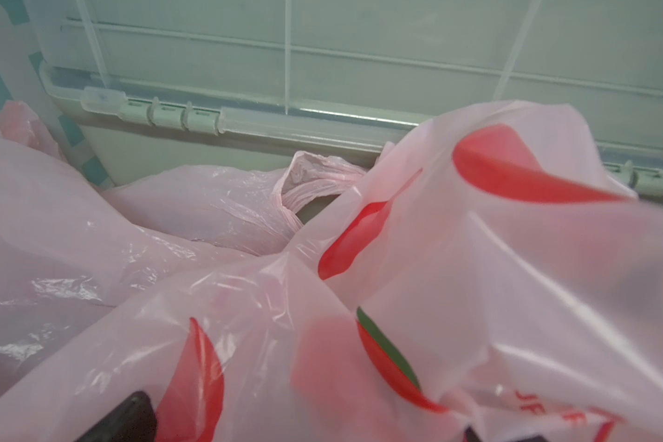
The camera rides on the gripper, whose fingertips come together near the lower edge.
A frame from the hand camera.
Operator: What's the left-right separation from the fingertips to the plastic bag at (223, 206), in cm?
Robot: 4.8 centimetres left
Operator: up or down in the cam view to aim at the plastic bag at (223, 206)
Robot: up
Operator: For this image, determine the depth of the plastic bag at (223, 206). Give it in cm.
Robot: approx. 17.4 centimetres
